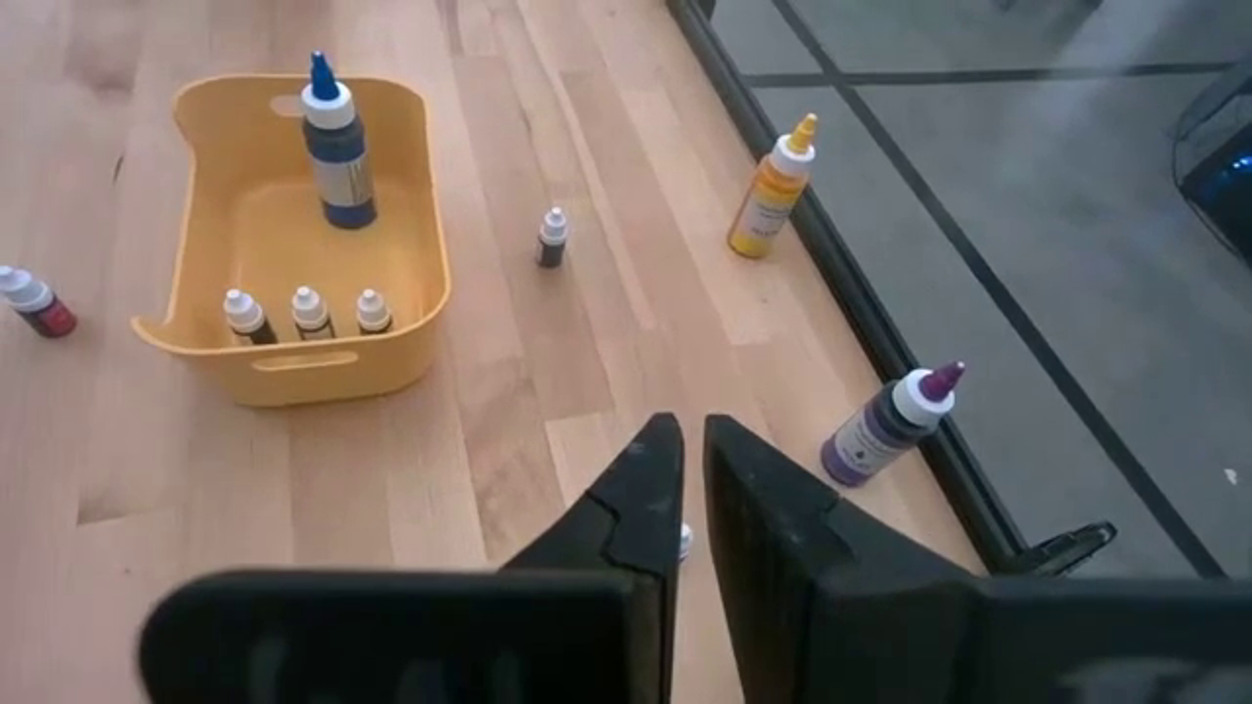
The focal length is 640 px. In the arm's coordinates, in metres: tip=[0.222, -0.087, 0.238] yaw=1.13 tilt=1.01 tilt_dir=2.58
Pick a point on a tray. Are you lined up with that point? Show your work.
Tray: at (304, 233)
Spot straight below the gripper: (547, 693)
Gap right in the image ≈ -0.183 m
Gap up in the image ≈ 0.265 m
Image right, in the arm's axes = (cos(yaw), sin(yaw)) = (cos(1.13), sin(1.13)) = (0.427, 0.904)
Image up, in the arm's axes = (-sin(yaw), cos(yaw)) = (-0.904, 0.427)
Move = gap right * image right + gap up * image up = -0.183 * (0.427, 0.904) + 0.265 * (-0.904, 0.427) = (-0.318, -0.052) m
Target = tip + move = (0.222, -0.087) + (-0.318, -0.052) = (-0.096, -0.139) m
Length of the move = sqrt((-0.318)^2 + (-0.052)^2) = 0.322 m
Lined up (within 0.02 m)? 0.322 >= 0.02, so no
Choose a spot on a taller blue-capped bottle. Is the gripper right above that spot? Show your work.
Taller blue-capped bottle: at (337, 159)
Spot straight below the gripper: (547, 693)
Gap right in the image ≈ -0.154 m
Gap up in the image ≈ 0.273 m
Image right, in the arm's axes = (cos(yaw), sin(yaw)) = (cos(1.13), sin(1.13)) = (0.427, 0.904)
Image up, in the arm's axes = (-sin(yaw), cos(yaw)) = (-0.904, 0.427)
Move = gap right * image right + gap up * image up = -0.154 * (0.427, 0.904) + 0.273 * (-0.904, 0.427) = (-0.313, -0.023) m
Target = tip + move = (0.222, -0.087) + (-0.313, -0.023) = (-0.091, -0.110) m
Length of the move = sqrt((-0.313)^2 + (-0.023)^2) = 0.314 m
Lined up (within 0.02 m)? 0.314 >= 0.02, so no
